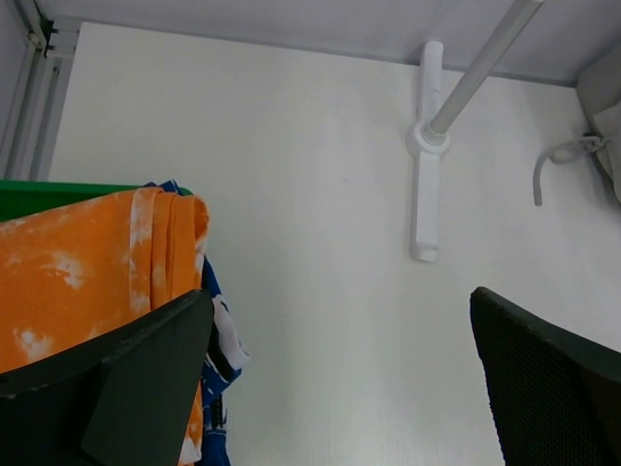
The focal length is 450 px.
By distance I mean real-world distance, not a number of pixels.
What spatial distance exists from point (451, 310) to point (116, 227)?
0.382 meters

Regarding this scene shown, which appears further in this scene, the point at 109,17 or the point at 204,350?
the point at 109,17

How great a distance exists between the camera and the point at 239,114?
59.6 centimetres

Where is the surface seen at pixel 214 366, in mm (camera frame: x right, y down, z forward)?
(-73, 102, 342)

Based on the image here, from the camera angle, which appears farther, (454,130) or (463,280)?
(454,130)

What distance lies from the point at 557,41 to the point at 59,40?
0.732m

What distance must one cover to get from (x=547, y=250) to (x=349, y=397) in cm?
34.8

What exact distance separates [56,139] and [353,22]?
426 millimetres

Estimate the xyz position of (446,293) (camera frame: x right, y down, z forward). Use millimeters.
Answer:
(168, 75, 541)

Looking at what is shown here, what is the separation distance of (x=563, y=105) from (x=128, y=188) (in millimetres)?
683

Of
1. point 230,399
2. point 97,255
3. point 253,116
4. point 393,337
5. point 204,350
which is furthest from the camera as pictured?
point 253,116

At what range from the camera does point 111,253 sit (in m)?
0.360

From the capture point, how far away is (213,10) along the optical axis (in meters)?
0.621

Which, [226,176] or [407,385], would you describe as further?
[226,176]

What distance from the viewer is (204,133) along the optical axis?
0.574m

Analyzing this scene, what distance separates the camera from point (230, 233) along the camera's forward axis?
1.722 feet

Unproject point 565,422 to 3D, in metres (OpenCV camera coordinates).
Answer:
(0.049, 0.036, 0.082)

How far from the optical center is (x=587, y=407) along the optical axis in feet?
0.244

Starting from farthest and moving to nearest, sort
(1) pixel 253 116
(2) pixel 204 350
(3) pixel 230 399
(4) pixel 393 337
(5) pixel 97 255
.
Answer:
(1) pixel 253 116 > (4) pixel 393 337 > (3) pixel 230 399 > (5) pixel 97 255 > (2) pixel 204 350

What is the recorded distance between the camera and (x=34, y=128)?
561 millimetres

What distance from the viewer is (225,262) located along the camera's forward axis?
20.04 inches

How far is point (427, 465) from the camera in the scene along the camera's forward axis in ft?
1.494

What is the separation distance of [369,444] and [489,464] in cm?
13.7
